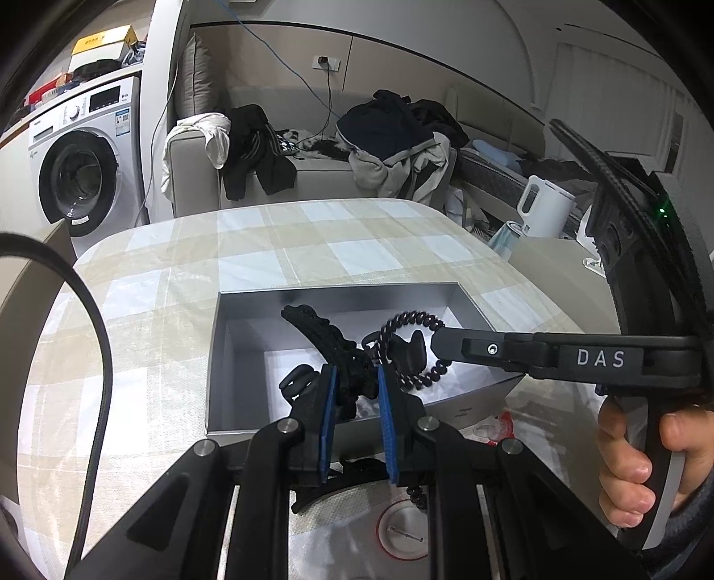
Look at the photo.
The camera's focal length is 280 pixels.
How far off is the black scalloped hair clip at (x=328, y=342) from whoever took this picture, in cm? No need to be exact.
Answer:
Maybe 15 cm.
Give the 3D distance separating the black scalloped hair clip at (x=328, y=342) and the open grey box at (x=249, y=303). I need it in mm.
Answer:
68 mm or so.
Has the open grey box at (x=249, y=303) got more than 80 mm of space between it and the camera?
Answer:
yes
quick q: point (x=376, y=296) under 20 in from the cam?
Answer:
yes
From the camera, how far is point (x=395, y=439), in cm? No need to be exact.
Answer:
It's about 7 cm away.
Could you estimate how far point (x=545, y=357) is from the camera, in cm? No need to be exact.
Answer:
I'd say 9 cm.
